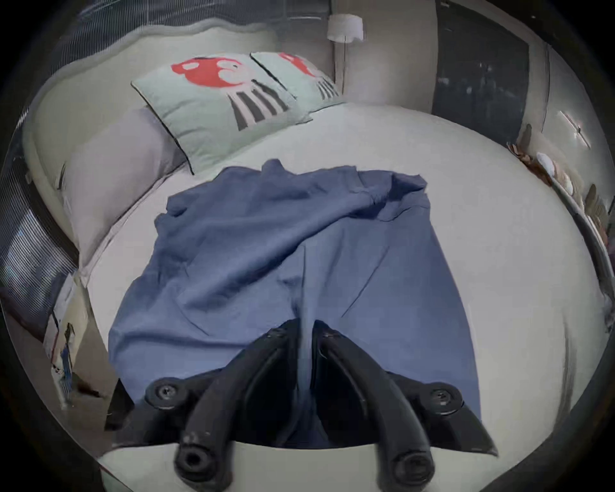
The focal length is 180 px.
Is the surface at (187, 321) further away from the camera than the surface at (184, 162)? no
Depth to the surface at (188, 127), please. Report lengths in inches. From the viewpoint of this photo, the surface at (188, 127) is 10.3 inches away.
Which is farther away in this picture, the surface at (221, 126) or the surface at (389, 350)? Between the surface at (221, 126) and the surface at (389, 350), the one lying at greater depth is the surface at (221, 126).
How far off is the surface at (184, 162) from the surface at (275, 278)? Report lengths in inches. The distance separating the surface at (275, 278) and the surface at (184, 162) is roughly 17.1 inches.
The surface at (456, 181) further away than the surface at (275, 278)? yes
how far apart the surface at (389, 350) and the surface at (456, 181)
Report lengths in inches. The distance separating the surface at (389, 350) and the surface at (456, 181) is roughly 12.9 inches.
